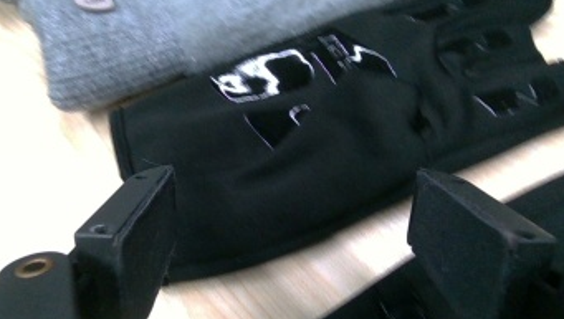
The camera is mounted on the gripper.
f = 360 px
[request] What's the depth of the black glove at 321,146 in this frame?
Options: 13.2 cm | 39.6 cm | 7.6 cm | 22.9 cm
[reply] 13.2 cm
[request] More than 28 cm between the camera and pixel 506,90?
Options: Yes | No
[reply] No
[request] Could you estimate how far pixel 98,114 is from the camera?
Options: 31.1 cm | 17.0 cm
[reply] 17.0 cm
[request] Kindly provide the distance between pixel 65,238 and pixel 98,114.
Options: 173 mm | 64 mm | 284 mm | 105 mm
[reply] 64 mm
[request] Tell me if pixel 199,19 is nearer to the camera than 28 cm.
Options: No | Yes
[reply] Yes
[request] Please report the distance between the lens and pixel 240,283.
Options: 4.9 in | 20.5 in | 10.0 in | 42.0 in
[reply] 4.9 in
